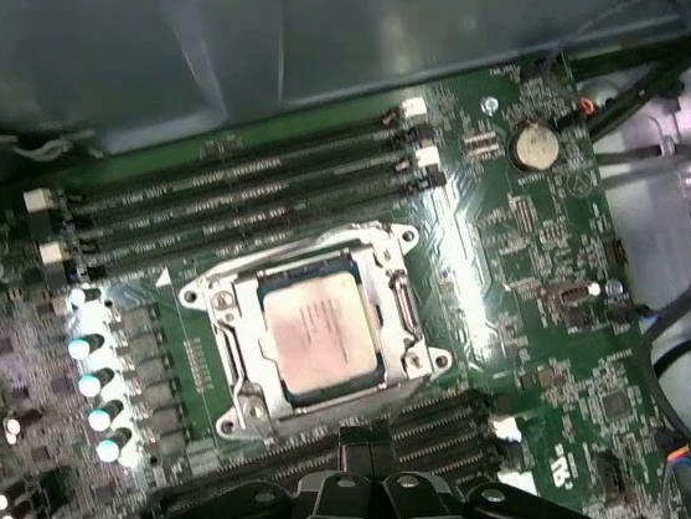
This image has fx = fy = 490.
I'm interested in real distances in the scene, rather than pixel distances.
How far off is the spot at x=480, y=262 from the spot at x=520, y=356? Answer in a sentence.
The vector from the spot at x=520, y=356 to the spot at x=480, y=262 has a length of 4.6 centimeters.

Estimate the camera's range to the spot at x=622, y=102. Answer in a sentence.
The distance from the camera to the spot at x=622, y=102 comes out to 23.7 centimeters.

Please give distance of the spot at x=367, y=476 from the spot at x=558, y=124. Answer in a sentence.
The real-world distance between the spot at x=367, y=476 and the spot at x=558, y=124 is approximately 17.7 centimeters.

Give the depth of the spot at x=558, y=124 relative to the camera. Answer in a sentence.
From the lens, the spot at x=558, y=124 is about 22.2 centimeters away.

Distance from camera to the spot at x=520, y=356 minus distance to the spot at x=41, y=140: what is it? Answer in a sentence.
The distance from the camera to the spot at x=520, y=356 exceeds that to the spot at x=41, y=140 by 4.9 centimeters.

What depth does the camera see the spot at x=480, y=262 at? Answer in a sentence.
The depth of the spot at x=480, y=262 is 21.8 centimeters.

Between the spot at x=41, y=140 and the spot at x=622, y=102, what's the distance? Answer in a sentence.
A straight line from the spot at x=41, y=140 to the spot at x=622, y=102 would be 25.3 centimeters long.

